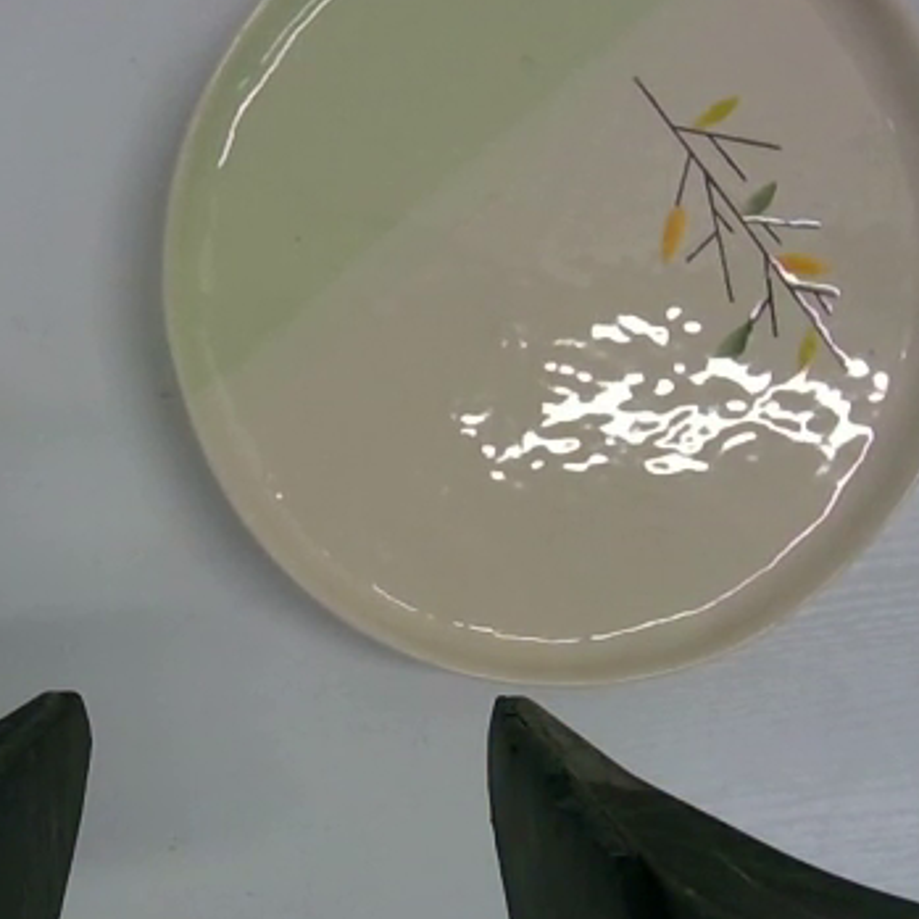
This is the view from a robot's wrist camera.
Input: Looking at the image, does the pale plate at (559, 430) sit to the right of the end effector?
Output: Yep
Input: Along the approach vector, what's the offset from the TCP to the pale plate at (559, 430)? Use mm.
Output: Still 126 mm.
